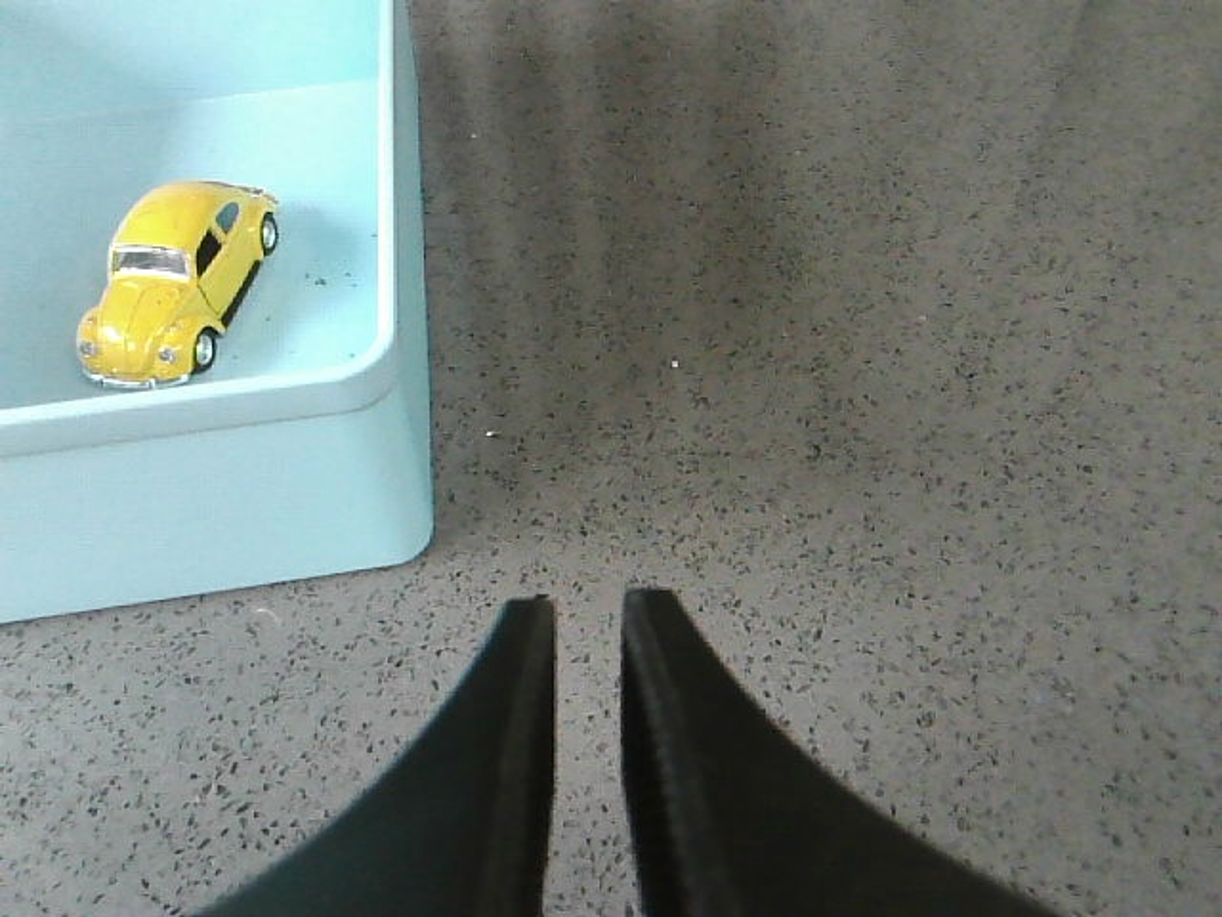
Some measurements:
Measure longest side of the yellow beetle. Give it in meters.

It measures roughly 0.09 m.

